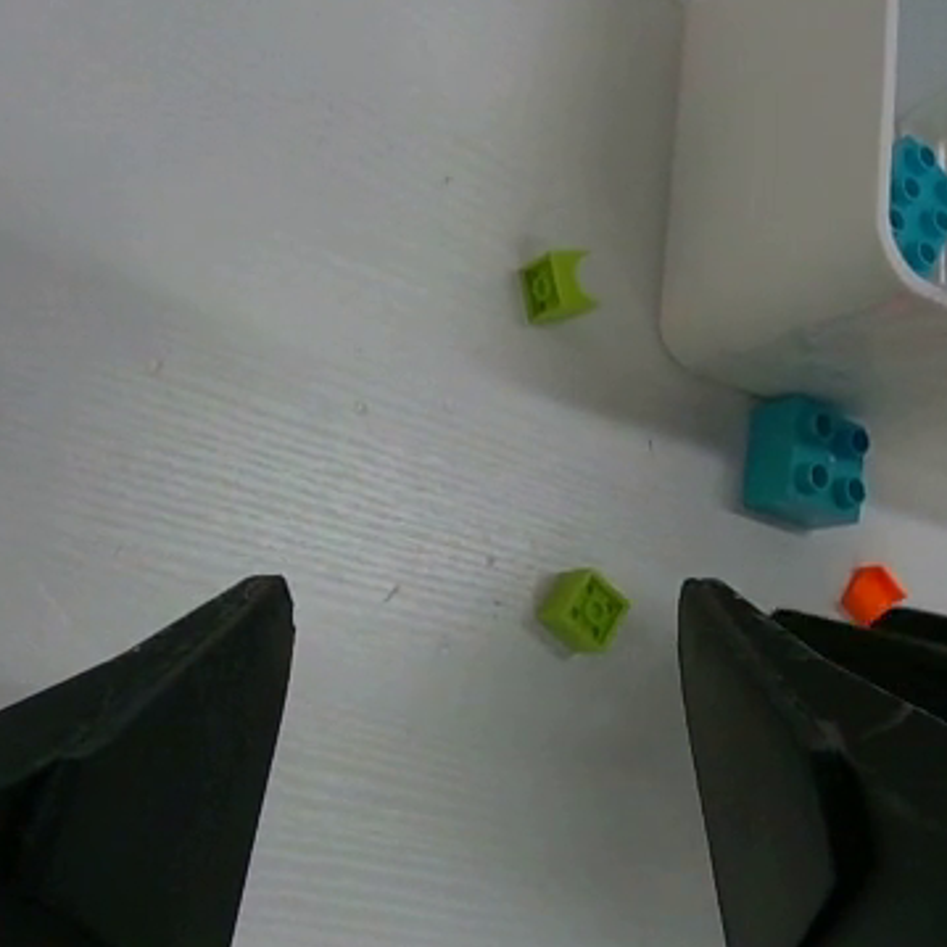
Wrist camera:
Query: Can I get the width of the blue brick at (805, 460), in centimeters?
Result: 3.6 centimetres
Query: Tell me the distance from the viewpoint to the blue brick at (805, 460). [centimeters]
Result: 30.5 centimetres
